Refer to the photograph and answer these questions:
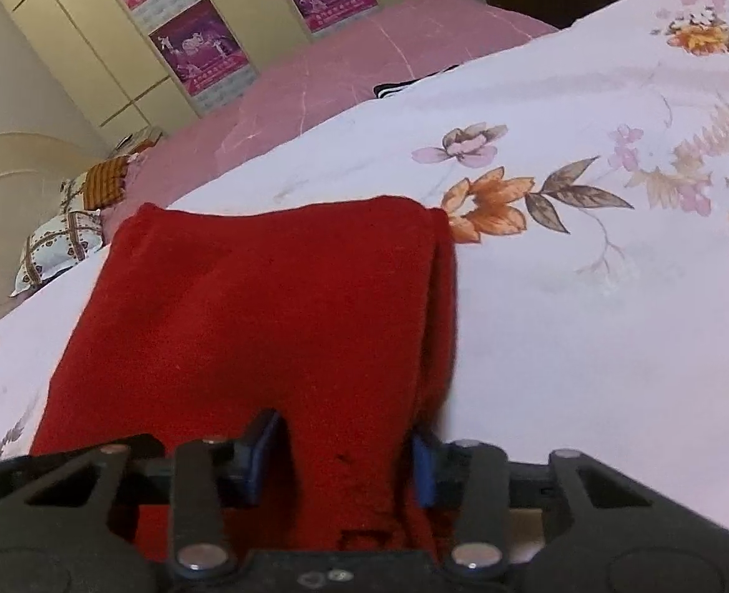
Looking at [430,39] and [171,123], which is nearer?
[430,39]

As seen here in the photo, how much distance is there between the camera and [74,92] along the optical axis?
2.06 metres

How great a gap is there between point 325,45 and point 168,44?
103.2 centimetres

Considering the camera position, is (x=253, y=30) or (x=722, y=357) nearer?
(x=722, y=357)

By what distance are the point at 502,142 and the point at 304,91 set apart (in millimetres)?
1163

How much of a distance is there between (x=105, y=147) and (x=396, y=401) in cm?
274.5

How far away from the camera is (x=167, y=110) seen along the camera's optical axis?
2.28 m

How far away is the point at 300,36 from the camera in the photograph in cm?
215.2

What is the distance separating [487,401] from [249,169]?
0.33 metres

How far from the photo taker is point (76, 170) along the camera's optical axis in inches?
75.80

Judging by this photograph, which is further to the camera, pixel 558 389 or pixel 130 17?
pixel 130 17

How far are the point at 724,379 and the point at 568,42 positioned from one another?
313mm

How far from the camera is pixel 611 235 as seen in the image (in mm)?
182

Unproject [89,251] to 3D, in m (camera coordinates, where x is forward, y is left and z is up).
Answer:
(1.263, 0.853, 0.148)

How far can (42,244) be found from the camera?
1.24m

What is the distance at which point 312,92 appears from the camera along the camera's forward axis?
122.5 centimetres

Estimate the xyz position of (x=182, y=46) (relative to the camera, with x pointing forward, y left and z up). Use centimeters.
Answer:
(205.8, 94.0, 132.7)

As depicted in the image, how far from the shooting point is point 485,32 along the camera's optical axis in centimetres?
103.2

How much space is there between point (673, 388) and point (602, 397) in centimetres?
2.6

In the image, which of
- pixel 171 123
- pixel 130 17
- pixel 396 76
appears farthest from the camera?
pixel 171 123

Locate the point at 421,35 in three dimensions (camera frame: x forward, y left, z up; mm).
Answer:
(1204, -173, 766)

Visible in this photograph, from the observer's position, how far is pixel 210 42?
2079 mm

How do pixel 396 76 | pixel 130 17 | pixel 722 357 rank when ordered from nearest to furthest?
pixel 722 357, pixel 396 76, pixel 130 17
